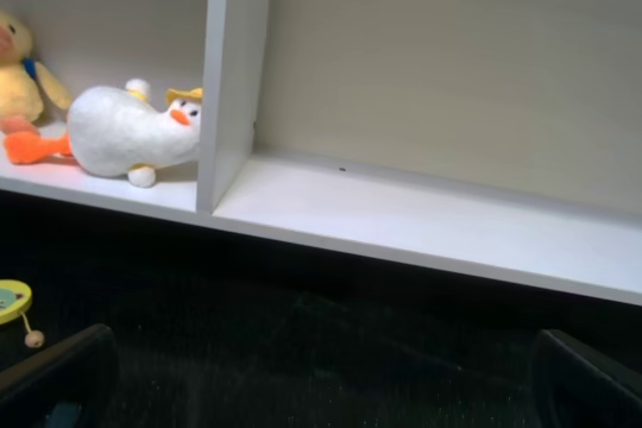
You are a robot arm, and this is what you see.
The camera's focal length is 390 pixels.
Which side of the white divider at (237, 17), left or right as the camera sees it, would you poke so that it slides closer to the white goose plush at (123, 138)?
A: left
B: right
B: right

Which way would a fan aimed from the white divider at (237, 17) at the yellow duck plush at (4, 76) push the air, left or right as seen by the camera?
A: right
B: left
B: left

Sweeping across the picture rightward, which of the white goose plush at (123, 138) or the yellow duck plush at (4, 76) gets touched first?
A: the white goose plush
B: the yellow duck plush
B: the yellow duck plush

If you rotated this photo by 180 degrees, would the white divider at (237, 17) be the higher of the two, compared with the white goose plush at (123, 138)?
A: yes
B: no
B: no

